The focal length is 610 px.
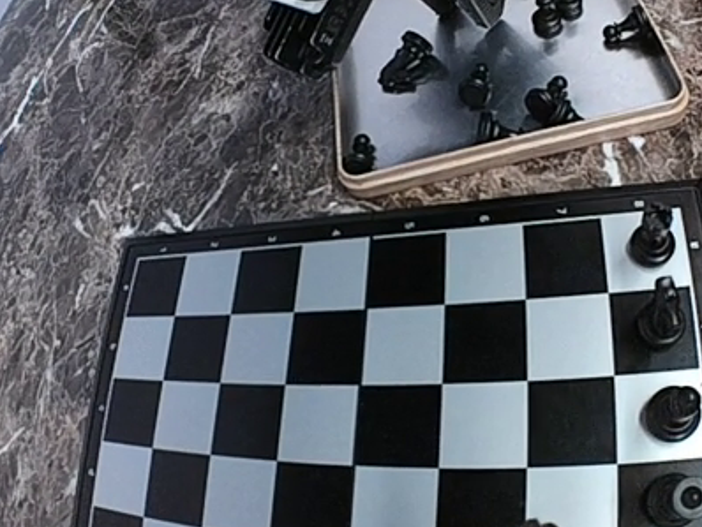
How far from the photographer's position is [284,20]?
0.747ft

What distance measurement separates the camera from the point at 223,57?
1.219ft

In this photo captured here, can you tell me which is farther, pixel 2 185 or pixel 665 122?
pixel 2 185

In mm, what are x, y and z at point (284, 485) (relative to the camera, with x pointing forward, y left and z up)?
(225, 26, -87)

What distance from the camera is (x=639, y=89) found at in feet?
0.838

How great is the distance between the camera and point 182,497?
238mm

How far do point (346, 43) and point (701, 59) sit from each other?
0.571ft

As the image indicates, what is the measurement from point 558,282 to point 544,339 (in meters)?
0.023

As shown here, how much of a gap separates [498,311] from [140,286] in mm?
177

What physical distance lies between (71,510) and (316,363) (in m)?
0.161

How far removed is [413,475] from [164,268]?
15.9 centimetres

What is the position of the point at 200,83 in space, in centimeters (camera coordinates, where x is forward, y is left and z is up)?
(36.9, 9.7, 11.5)

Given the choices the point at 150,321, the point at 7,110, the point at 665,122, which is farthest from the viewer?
the point at 7,110

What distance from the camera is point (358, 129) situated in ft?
0.998

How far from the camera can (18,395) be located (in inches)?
12.57

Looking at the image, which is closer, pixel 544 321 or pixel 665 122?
pixel 544 321

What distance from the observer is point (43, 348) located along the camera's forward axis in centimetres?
32.6

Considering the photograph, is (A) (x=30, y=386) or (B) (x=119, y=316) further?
(A) (x=30, y=386)

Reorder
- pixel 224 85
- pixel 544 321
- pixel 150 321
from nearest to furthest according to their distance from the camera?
1. pixel 544 321
2. pixel 150 321
3. pixel 224 85

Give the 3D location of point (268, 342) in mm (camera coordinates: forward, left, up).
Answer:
(254, 35, -34)

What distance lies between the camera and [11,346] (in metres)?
0.338

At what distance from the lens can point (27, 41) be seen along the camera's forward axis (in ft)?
1.659
